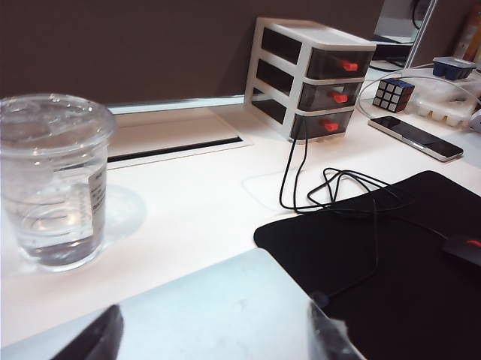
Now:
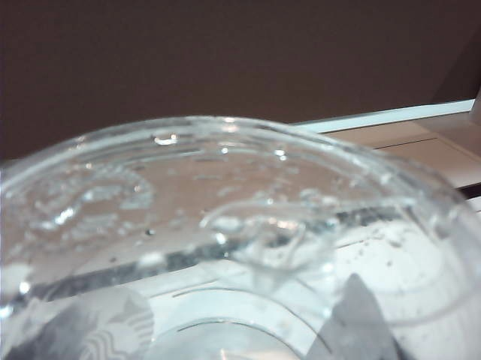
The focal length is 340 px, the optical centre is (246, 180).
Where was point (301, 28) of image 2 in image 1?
[112, 45]
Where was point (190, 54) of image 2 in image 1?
[36, 57]
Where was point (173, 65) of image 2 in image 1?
[25, 64]
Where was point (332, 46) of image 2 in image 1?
[136, 57]
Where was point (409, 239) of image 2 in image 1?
[167, 164]
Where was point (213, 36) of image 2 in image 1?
[51, 47]
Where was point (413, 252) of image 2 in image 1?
[166, 169]
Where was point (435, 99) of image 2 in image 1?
[217, 93]
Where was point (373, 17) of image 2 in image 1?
[161, 42]
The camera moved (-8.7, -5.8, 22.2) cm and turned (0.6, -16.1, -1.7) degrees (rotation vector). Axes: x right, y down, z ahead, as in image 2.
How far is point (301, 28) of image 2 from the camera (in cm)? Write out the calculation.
Same point in image 1: (112, 45)
Lens distortion: small
With the camera's turn undone = (112, 45) rotated by (-0.6, 16.1, 1.7) degrees = (218, 55)
Disparity in x = 218 − 301 = -83 px
Pixels from centre = 218 − 246 = -28 px
Depth = (focal length × move right − pixels from centre × move ahead) / disparity = (340 × (-8.7) − (-28) × 22.2) / (-83) = (-2958 − (-621.6)) / (-83) = -2336.4 / (-83) = 28.1 cm
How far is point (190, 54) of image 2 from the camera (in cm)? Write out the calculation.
Same point in image 1: (36, 57)
Lens distortion: small
With the camera's turn undone = (36, 57) rotated by (-0.6, 16.1, 1.7) degrees = (155, 71)
Disparity in x = 155 − 190 = -35 px
Pixels from centre = 155 − 246 = -91 px
Depth = (focal length × move right − pixels from centre × move ahead) / disparity = (340 × (-8.7) − (-91) × 22.2) / (-35) = (-2958 − (-2020.2)) / (-35) = -937.8 / (-35) = 26.8 cm
